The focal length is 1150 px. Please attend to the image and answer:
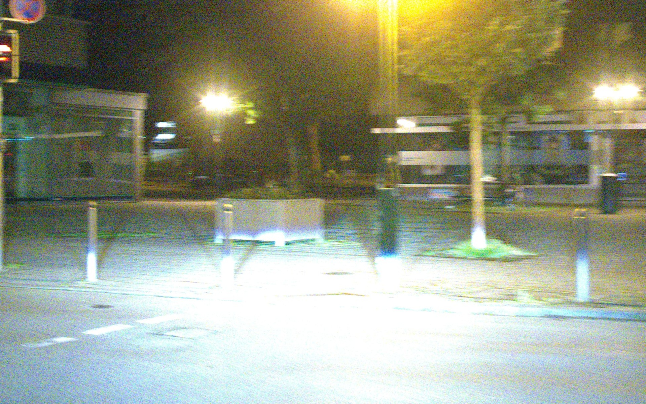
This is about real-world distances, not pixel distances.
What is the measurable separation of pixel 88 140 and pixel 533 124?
15561 millimetres

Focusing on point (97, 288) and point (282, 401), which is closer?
point (282, 401)

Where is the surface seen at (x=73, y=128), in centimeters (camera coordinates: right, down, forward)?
(-738, -204, 3435)

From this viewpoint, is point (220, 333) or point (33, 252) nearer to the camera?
point (220, 333)

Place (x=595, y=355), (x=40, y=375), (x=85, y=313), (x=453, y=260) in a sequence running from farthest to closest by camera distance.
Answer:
(x=453, y=260), (x=85, y=313), (x=595, y=355), (x=40, y=375)

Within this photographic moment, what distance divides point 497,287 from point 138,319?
4.23 meters

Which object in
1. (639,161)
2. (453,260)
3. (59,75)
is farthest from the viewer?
(639,161)

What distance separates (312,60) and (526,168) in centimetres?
861

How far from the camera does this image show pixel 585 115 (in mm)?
38876

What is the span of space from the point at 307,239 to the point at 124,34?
48.3 meters

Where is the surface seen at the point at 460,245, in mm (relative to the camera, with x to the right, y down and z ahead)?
(2256, 763, 18631)

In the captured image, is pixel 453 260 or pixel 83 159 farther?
pixel 83 159

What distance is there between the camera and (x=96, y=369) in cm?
818

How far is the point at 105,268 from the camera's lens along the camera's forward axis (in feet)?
46.2

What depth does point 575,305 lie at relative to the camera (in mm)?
11290

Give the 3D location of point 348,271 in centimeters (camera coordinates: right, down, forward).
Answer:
(34, 90, 1420)

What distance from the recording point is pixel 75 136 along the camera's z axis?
113 feet

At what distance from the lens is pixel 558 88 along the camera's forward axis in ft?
108

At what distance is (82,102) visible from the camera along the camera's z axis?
33.7 metres

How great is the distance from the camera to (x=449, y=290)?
40.6 feet

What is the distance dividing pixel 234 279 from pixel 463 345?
4.55 meters

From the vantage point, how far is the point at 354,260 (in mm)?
15545

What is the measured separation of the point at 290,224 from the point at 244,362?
909cm
